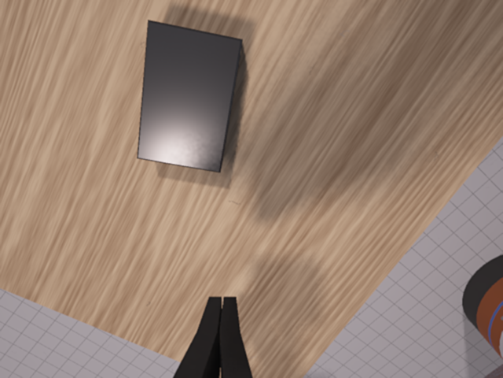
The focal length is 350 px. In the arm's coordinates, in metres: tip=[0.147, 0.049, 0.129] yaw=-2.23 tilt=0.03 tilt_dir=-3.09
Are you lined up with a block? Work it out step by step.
Block: pixel (187, 96)
Going straight down, the gripper lands at: (230, 231)
Offset right in the picture: about -0.016 m
Offset up in the picture: about 0.078 m
Picture right, in the arm's axes = (cos(yaw), sin(yaw)) = (cos(-2.23), sin(-2.23)) = (-0.612, -0.790)
Picture up, in the arm's axes = (-sin(yaw), cos(yaw)) = (0.790, -0.612)
Move = offset right * picture right + offset up * picture up = -0.016 * (-0.612, -0.790) + 0.078 * (0.790, -0.612) = (0.071, -0.035) m
Goal = tip + move = (0.147, 0.049) + (0.071, -0.035) = (0.218, 0.014) m
Length of the move = sqrt(0.071^2 + (-0.035)^2) = 0.079 m
Lined up (within 0.02 m)? 0.079 >= 0.02, so no
